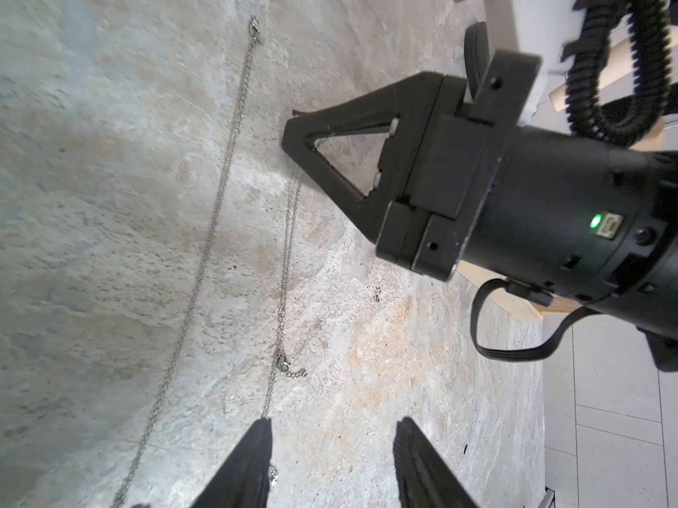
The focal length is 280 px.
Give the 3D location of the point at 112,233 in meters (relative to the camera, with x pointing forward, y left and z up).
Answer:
(0.103, 0.083, 0.007)

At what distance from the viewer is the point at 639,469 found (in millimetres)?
526

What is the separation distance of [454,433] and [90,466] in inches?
11.98

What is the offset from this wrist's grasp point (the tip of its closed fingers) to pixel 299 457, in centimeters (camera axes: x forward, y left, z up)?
(5.9, 2.0, -5.1)

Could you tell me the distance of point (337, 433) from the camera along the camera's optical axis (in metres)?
0.174

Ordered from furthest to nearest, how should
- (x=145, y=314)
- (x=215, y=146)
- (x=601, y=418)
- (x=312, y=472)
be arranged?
(x=601, y=418) > (x=312, y=472) > (x=215, y=146) > (x=145, y=314)

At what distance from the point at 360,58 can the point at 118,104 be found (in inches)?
6.58

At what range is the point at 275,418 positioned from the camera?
0.144 m

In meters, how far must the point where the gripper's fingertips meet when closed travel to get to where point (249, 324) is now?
0.065

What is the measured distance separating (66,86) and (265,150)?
0.250ft

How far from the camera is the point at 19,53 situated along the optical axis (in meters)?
0.090

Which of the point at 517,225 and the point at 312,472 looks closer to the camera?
the point at 517,225

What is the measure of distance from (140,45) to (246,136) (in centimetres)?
4.9

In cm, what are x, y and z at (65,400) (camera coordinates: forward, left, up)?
(9.0, 9.0, -4.5)

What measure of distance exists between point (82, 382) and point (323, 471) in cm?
13.2

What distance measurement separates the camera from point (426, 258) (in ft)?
0.327

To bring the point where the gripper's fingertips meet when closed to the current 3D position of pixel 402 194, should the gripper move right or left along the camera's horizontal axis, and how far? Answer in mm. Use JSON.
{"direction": "right", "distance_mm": 27}

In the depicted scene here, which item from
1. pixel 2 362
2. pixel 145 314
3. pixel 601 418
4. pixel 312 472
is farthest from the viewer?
pixel 601 418

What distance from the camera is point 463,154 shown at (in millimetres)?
98

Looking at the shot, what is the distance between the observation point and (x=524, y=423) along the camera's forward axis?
18.89 inches

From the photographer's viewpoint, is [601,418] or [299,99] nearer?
[299,99]

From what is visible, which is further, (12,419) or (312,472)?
(312,472)

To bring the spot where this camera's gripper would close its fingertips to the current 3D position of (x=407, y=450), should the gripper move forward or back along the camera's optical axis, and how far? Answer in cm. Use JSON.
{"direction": "back", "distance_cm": 1.8}

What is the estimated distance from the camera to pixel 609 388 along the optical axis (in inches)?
22.56

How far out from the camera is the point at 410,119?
0.115m

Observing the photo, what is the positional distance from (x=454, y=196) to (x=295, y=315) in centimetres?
10.1

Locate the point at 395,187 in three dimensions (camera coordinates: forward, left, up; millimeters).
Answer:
(116, -23, 25)
